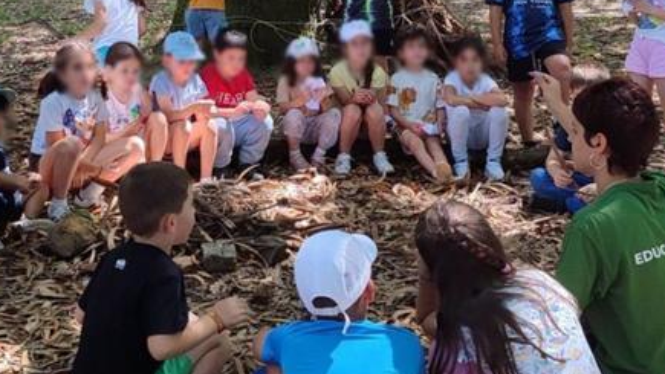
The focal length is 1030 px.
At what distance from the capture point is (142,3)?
830 cm

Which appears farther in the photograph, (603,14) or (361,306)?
(603,14)

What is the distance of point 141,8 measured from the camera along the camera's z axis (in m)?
8.02

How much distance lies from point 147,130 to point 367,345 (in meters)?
3.51

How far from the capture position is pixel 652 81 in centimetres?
721

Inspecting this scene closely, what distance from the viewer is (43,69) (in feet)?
31.8

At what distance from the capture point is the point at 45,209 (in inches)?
240

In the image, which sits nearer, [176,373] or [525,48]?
[176,373]

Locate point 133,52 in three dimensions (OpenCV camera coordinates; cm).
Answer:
(-128, -86, 655)

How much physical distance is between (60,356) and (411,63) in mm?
3666

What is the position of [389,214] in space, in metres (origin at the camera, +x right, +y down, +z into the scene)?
(0.35, 0.17, 6.45)

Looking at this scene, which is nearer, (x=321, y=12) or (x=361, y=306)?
(x=361, y=306)

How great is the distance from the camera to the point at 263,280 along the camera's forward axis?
5.41 m

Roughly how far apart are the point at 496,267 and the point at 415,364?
408mm

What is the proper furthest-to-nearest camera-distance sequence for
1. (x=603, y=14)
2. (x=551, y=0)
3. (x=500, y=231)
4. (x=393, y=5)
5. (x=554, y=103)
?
(x=603, y=14)
(x=393, y=5)
(x=551, y=0)
(x=500, y=231)
(x=554, y=103)

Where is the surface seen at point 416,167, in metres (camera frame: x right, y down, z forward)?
(0.58, -0.14, 7.34)

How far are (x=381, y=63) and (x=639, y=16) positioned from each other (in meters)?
1.86

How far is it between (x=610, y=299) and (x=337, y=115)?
3.63 meters

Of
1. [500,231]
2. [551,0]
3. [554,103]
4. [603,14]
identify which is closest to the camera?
[554,103]

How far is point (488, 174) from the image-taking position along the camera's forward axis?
281 inches

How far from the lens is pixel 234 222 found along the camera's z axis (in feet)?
19.8

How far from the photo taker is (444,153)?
23.7ft

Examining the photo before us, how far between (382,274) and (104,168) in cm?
195
